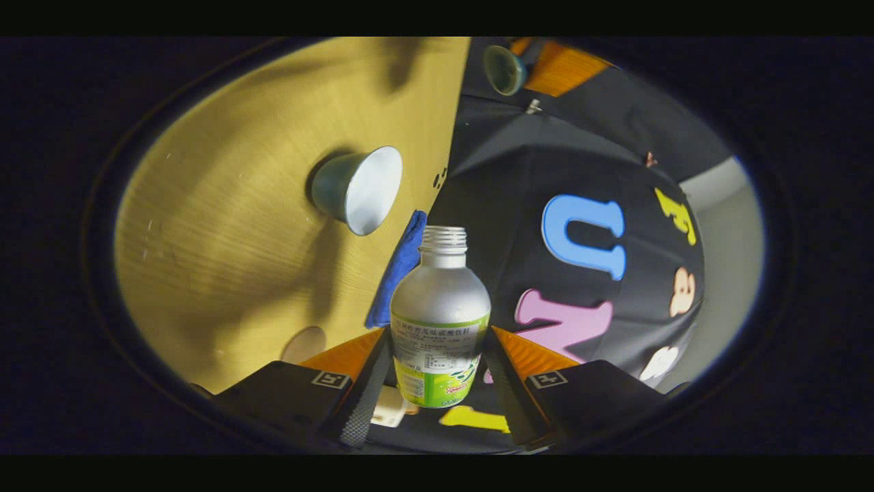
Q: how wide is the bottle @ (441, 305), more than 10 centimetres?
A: Nope.
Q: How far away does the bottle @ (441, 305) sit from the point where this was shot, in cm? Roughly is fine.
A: 11
